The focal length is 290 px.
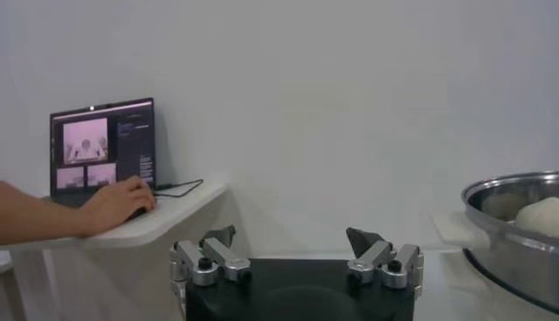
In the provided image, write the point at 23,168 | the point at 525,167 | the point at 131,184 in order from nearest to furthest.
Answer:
1. the point at 131,184
2. the point at 525,167
3. the point at 23,168

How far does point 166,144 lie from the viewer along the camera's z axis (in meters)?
0.815

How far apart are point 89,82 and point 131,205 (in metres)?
0.523

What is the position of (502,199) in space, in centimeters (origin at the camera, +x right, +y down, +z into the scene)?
(33.6, 5.7, 43.0)

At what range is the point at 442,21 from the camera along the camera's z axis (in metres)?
0.628

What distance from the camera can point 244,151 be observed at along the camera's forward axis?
0.765m

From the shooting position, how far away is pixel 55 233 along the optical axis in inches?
17.52

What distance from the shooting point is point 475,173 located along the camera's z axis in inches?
25.61

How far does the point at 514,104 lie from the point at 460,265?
445 mm

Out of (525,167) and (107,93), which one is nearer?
(525,167)

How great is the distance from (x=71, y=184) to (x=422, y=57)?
992mm

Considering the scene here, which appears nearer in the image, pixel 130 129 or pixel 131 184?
pixel 131 184

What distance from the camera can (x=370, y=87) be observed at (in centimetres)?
67.9

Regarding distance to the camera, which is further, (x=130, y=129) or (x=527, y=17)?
(x=130, y=129)

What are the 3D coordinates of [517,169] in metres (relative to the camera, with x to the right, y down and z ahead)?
(0.526, 0.017, 0.631)

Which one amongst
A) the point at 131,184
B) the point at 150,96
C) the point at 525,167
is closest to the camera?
the point at 131,184

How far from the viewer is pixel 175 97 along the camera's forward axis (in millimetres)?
793

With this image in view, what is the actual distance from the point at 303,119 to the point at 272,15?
268 millimetres

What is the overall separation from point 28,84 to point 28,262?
545mm

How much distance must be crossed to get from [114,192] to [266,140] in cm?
36.6

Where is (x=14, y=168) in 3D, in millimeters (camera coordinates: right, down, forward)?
(-885, 23, 945)

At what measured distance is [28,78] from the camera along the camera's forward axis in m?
0.892

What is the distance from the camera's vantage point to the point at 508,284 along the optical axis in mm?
301
